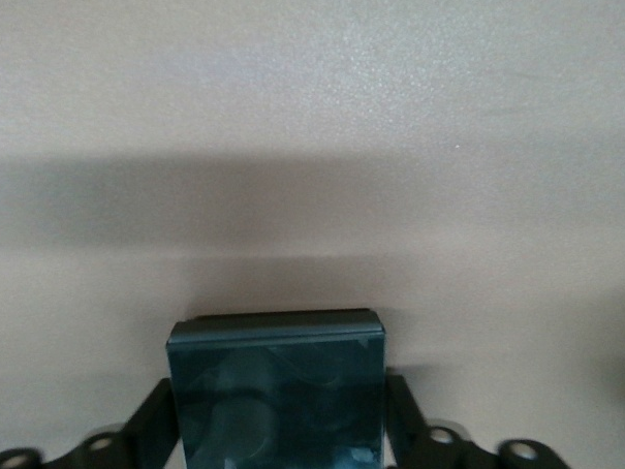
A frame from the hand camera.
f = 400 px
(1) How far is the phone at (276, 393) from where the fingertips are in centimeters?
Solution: 3.8cm
